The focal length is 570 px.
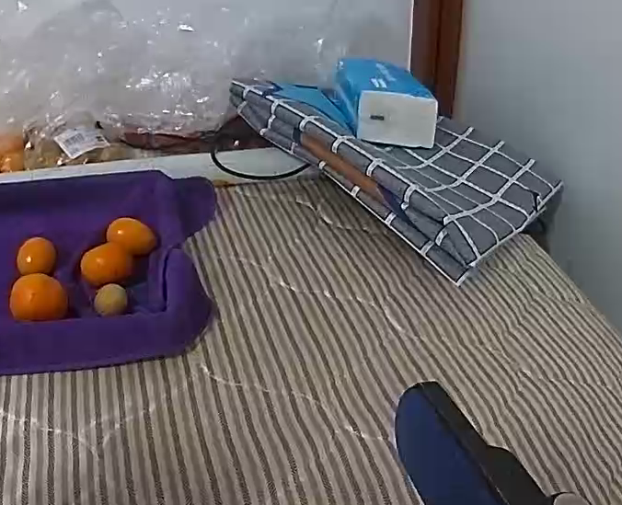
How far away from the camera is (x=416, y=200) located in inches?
18.80

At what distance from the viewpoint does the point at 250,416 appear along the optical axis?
353 millimetres

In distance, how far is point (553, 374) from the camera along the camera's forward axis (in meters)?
0.401

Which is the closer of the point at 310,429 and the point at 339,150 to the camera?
the point at 310,429

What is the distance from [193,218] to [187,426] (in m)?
0.229

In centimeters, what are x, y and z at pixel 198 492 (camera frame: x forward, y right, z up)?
(30.3, -5.9, -13.9)

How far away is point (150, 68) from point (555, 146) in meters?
0.478

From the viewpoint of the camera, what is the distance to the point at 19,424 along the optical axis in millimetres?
321

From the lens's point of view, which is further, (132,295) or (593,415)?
(132,295)

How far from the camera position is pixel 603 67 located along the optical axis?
50.2 centimetres

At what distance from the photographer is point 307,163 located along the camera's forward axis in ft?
1.858

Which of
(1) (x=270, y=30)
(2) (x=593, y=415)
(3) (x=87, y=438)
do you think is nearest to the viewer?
(3) (x=87, y=438)

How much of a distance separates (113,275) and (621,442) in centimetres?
40.5

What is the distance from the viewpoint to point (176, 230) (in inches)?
17.90

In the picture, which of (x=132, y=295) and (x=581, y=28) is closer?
(x=132, y=295)

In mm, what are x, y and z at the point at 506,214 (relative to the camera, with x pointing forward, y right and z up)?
(524, 190, 33)

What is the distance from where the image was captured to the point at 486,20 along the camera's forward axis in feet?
2.200

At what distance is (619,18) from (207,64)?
17.77 inches

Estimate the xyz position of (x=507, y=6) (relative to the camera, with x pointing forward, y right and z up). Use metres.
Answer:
(0.623, 0.256, 0.289)

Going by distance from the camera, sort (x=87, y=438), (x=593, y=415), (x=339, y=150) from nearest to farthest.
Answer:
1. (x=87, y=438)
2. (x=593, y=415)
3. (x=339, y=150)

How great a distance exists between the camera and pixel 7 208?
1.607 feet

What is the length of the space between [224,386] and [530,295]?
0.917ft

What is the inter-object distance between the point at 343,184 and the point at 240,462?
28.5cm
